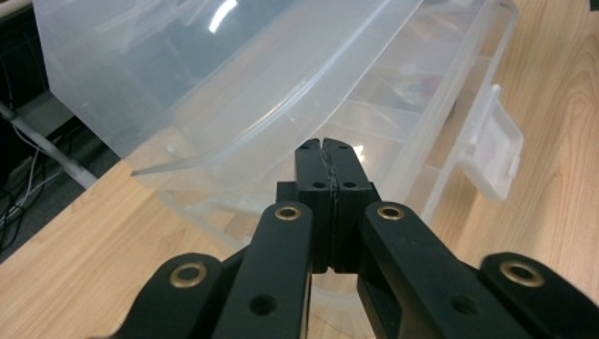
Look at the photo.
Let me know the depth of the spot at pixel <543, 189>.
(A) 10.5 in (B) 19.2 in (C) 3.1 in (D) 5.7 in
(A) 10.5 in
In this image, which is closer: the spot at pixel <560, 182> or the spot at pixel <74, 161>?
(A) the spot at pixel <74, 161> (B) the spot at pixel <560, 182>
(B) the spot at pixel <560, 182>
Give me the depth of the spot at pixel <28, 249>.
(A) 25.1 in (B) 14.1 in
(B) 14.1 in
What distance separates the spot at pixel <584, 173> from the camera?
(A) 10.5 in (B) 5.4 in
(A) 10.5 in
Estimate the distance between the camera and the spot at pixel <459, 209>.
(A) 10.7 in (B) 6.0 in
(A) 10.7 in
